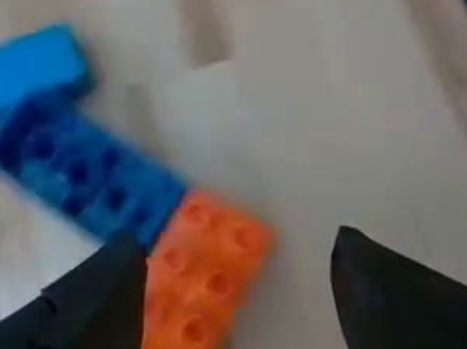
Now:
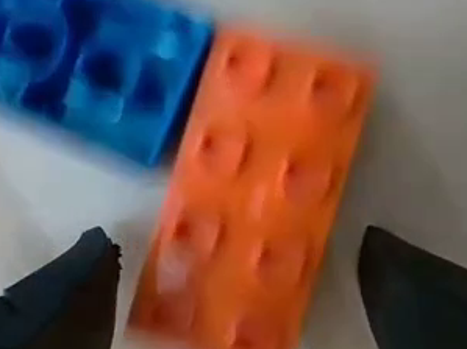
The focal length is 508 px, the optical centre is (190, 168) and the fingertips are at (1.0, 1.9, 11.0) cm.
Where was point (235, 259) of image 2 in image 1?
[171, 328]
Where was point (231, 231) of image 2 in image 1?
[173, 310]
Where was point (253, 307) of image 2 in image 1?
out of view
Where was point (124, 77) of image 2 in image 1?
[125, 205]
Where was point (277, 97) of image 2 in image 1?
[213, 237]
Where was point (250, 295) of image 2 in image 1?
out of view
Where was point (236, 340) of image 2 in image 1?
out of view
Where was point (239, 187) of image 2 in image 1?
[182, 285]
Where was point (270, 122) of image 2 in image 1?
[207, 250]
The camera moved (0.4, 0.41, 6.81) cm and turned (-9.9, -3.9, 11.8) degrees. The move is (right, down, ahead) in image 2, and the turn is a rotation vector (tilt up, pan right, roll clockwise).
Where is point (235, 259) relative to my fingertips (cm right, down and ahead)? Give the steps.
Same point in image 1: (171, 328)
Lens distortion: small, but there's too little parallax to triangulate reliably
Estimated depth ~ 9.2 cm
Right of the camera = (x - centre x) * depth / focal length = (235 - 190) * 9.2 / 508 = 0.8 cm
Down from the camera = (y - centre y) * depth / focal length = (259 - 168) * 9.2 / 508 = 1.6 cm
From the fingertips = (right, down, depth) - fingertips = (0.8, 1.6, 9.2) - (1.0, 1.9, 11.0) = (-0.2, -0.3, -1.8) cm
If I closed now, would that point be between the fingertips? yes
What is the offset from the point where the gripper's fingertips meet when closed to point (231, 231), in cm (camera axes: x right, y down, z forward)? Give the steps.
Same point in image 1: (173, 310)
Lens distortion: small
With the camera's turn undone = (173, 310) rotated by (9.9, 3.9, -11.8) degrees = (227, 217)
Parallax in y = 217 - 231 = -14 px
Pixels from centre = 217 - 168 = 49 px
Depth = (focal length * move down - pixels from centre * move ahead) / parallax = (508 * 0.41 - 49 * 6.81) / (-14) = (208.28 - 333.69) / (-14) = -125.41 / (-14) = 9.0 cm
Right of the camera = (x - centre x) * depth / focal length = (231 - 190) * 9.0 / 508 = 0.7 cm
Down from the camera = (y - centre y) * depth / focal length = (231 - 168) * 9.0 / 508 = 1.1 cm
From the fingertips = (right, down, depth) - fingertips = (0.7, 1.1, 9.0) - (1.0, 1.9, 11.0) = (-0.3, -0.8, -2.0) cm
If I closed now, would that point be between the fingertips? maybe
